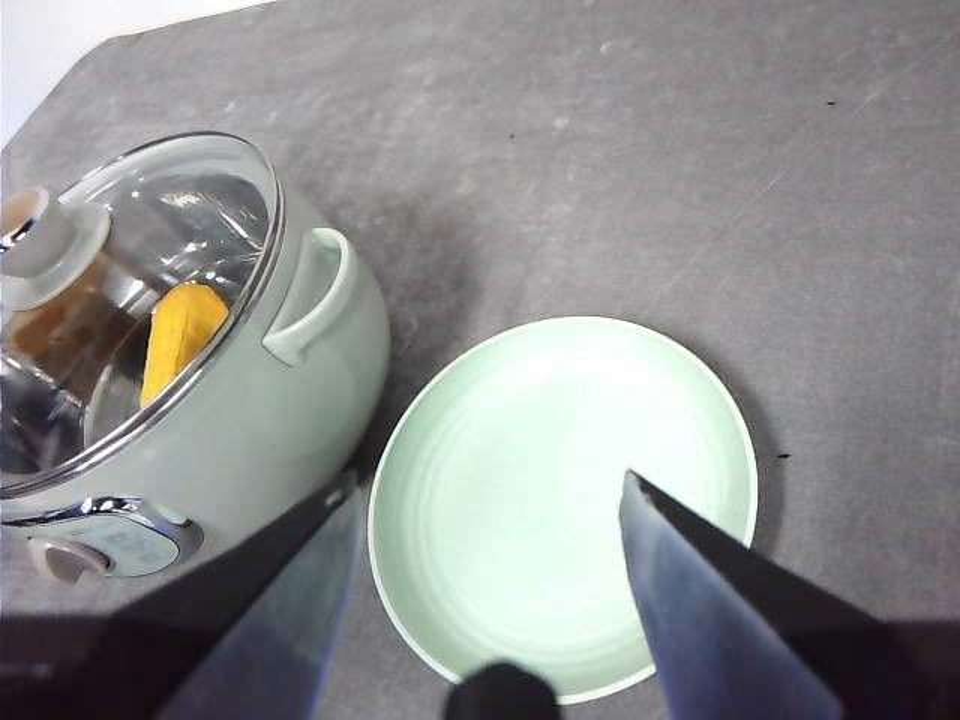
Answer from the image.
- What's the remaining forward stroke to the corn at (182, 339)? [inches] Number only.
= 10.5
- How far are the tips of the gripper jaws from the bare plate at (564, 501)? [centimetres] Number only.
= 22.5
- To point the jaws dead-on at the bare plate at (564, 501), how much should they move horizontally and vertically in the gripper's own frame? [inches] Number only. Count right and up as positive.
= [1.5, -4.9]
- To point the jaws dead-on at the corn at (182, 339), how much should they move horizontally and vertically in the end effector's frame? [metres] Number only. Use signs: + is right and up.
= [-0.185, -0.064]
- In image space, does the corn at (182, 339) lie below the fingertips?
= no
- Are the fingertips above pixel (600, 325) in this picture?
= no
